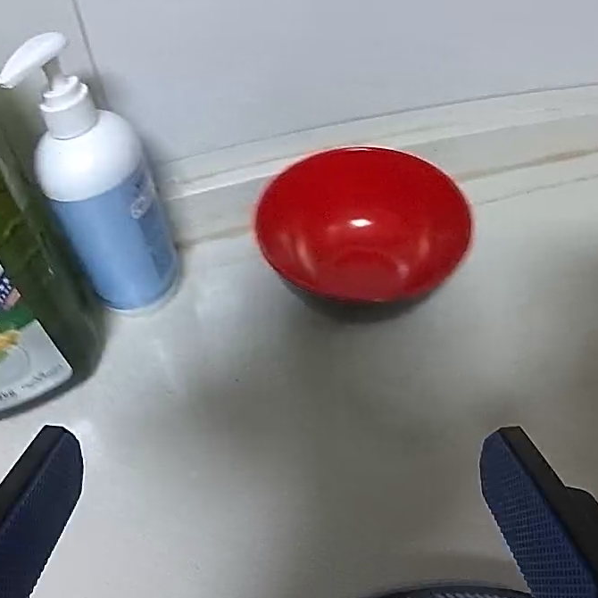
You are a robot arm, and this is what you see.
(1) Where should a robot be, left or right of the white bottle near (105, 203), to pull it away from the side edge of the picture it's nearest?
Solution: right
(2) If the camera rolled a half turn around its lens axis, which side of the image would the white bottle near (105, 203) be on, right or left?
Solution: right
